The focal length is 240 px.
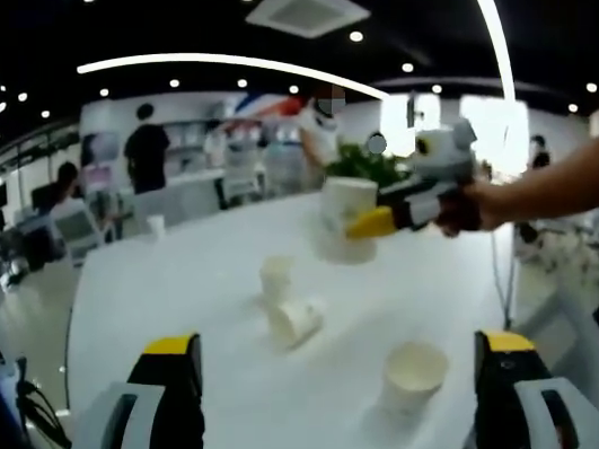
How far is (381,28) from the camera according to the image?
3.072 meters

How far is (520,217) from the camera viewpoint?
0.223 m

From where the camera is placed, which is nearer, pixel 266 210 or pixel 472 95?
pixel 266 210

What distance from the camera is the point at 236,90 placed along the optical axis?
5825 mm

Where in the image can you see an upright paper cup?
(414, 375)

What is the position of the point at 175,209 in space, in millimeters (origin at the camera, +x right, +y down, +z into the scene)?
(-655, -83, 1144)

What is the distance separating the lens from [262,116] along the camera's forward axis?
660.6cm

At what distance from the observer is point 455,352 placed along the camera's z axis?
291 millimetres

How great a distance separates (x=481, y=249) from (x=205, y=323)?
0.830 m

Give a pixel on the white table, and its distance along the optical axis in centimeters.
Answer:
[172, 295], 50.8 centimeters

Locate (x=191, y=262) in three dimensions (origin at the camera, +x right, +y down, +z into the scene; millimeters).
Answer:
(-332, 110, 674)

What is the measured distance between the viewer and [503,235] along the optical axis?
73.6cm

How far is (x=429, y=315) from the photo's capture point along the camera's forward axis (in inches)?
15.51

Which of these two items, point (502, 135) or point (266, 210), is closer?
point (266, 210)

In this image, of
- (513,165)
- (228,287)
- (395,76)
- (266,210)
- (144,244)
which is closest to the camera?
(228,287)

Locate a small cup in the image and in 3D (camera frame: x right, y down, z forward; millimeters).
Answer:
(156, 226), at (-622, 2, 908)

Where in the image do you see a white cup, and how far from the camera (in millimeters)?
(343,199), 244 millimeters

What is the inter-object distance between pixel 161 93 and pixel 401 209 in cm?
625.9

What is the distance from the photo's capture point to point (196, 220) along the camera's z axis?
3.616ft

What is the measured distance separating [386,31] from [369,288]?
4.706 meters

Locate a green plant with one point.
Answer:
[368,161]

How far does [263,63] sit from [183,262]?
5017 millimetres
